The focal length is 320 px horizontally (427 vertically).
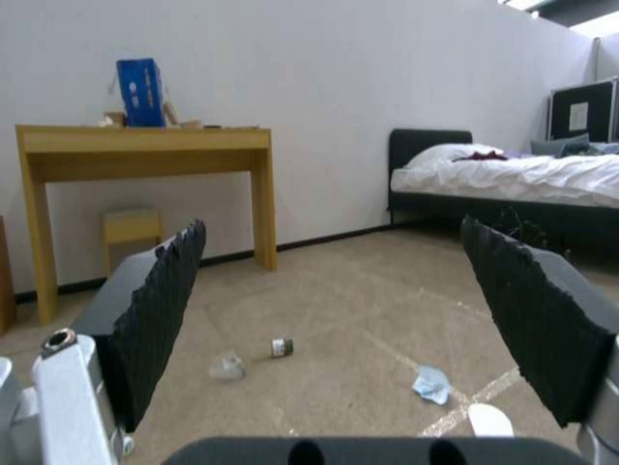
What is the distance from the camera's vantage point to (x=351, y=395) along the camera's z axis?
1040 millimetres

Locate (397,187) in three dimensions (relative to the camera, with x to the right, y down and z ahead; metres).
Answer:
(0.913, -0.354, 3.309)

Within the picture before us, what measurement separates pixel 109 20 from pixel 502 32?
4467 mm

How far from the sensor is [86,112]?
78.92 inches

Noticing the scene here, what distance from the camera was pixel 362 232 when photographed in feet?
10.635

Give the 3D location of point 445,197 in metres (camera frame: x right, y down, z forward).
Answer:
(1.213, -0.236, 2.816)

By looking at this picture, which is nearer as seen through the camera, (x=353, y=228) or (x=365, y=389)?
(x=365, y=389)

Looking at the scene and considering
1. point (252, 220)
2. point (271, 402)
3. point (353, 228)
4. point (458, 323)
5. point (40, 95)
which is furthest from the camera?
point (353, 228)

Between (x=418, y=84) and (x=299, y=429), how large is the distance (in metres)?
3.263

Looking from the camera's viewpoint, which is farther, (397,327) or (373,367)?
(397,327)

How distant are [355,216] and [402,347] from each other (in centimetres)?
194.9

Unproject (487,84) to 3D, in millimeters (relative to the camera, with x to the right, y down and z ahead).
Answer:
(2281, -1436, 4045)

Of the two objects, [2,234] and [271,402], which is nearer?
[271,402]

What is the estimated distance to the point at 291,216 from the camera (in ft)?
9.207

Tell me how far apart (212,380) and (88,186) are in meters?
1.571

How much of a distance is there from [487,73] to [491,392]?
3949mm

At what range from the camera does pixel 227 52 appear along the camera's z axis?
240.9 centimetres

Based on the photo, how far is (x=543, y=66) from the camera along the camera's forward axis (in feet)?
15.364

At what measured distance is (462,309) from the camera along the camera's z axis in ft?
5.176

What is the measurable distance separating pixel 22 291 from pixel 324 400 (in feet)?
6.658

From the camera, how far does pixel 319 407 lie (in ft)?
3.270

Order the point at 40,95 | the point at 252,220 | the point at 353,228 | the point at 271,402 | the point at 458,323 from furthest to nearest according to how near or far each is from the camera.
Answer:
the point at 353,228 > the point at 252,220 > the point at 40,95 > the point at 458,323 > the point at 271,402

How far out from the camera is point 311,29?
274.7 centimetres
